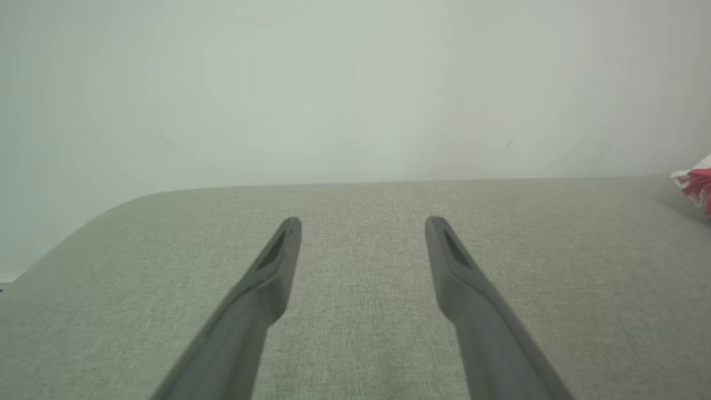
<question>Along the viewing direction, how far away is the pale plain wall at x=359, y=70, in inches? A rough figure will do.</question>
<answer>Approx. 19 inches</answer>
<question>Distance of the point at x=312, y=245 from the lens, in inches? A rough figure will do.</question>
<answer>Approx. 10 inches</answer>
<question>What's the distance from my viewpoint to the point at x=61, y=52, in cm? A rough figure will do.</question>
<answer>Approx. 46 centimeters</answer>
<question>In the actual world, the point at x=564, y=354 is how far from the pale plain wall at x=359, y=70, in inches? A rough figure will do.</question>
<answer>Approx. 17 inches</answer>
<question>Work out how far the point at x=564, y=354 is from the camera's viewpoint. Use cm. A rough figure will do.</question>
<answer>Approx. 17 centimeters</answer>
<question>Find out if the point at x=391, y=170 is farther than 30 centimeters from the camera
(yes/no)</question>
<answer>Yes</answer>
